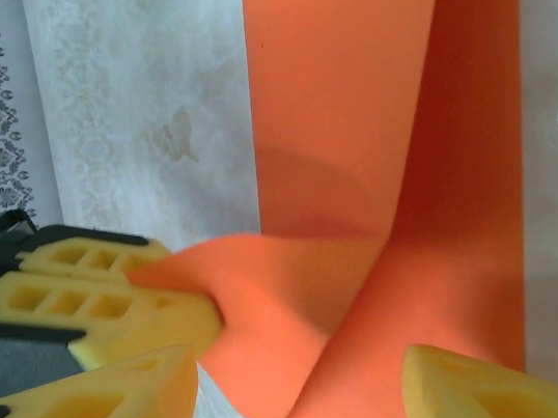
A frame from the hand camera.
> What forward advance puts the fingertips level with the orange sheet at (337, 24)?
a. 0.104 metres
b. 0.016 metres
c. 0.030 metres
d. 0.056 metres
d
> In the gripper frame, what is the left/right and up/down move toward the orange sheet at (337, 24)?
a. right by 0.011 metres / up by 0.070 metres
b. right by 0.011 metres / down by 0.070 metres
a
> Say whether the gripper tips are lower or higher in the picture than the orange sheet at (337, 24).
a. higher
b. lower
b
